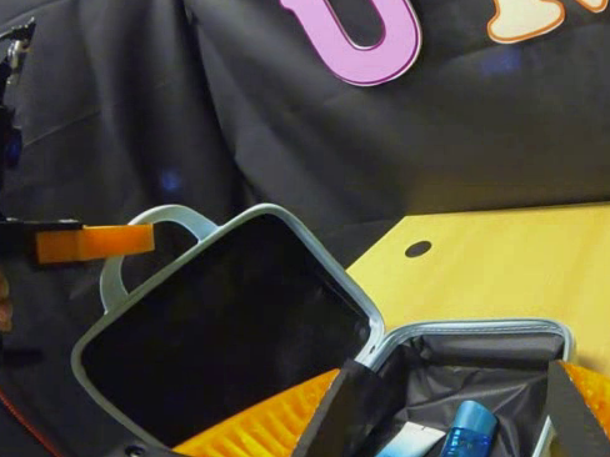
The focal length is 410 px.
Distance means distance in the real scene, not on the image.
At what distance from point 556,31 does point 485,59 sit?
13.0cm

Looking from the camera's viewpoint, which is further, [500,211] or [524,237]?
[500,211]

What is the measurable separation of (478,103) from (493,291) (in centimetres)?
35.4

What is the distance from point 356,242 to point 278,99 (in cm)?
43.9

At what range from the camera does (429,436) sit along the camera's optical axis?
0.35 m

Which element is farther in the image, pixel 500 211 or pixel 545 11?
pixel 500 211

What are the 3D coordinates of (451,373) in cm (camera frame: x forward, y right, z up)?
(41.1, 15.5, -19.3)

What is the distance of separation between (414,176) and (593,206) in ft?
1.17

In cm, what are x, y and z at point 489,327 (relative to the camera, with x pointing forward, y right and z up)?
(36.6, 18.0, -11.8)

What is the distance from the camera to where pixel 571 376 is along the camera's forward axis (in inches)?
4.33

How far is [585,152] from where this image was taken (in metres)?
0.51

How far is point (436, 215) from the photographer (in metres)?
0.81

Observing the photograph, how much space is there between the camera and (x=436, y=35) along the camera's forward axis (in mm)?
574

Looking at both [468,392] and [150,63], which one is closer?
[468,392]

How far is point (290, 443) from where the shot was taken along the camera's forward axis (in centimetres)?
10.4

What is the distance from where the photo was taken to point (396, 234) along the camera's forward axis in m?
0.84

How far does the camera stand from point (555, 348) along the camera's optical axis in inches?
12.36

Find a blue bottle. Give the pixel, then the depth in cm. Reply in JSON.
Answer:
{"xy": [459, 453], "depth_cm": 28.8}
